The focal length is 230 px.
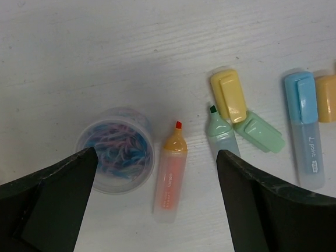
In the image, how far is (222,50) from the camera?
201mm

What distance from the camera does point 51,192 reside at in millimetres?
93

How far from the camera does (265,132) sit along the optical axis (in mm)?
205

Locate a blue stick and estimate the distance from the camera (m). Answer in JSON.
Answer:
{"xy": [304, 129], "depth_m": 0.210}

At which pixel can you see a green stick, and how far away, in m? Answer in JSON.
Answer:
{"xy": [220, 135], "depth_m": 0.206}

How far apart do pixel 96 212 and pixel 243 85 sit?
19.1cm

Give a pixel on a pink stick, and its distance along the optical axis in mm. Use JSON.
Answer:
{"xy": [170, 173], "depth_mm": 213}

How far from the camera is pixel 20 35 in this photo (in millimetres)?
187

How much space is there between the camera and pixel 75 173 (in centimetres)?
11.8

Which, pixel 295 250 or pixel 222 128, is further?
pixel 222 128

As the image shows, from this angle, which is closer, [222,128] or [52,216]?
[52,216]

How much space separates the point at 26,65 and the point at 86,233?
17.5 cm

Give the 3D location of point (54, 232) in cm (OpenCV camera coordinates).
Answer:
(-4.9, 4.6, 9.6)

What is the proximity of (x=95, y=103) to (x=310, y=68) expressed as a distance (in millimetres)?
197

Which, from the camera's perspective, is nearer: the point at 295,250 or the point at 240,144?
the point at 295,250

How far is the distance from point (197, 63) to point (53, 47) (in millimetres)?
124

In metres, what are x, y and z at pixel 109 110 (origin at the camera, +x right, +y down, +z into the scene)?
(-0.053, -0.014, 0.206)

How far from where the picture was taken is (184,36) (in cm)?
19.6

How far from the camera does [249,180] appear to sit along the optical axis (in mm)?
92

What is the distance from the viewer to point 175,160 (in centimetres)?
21.0
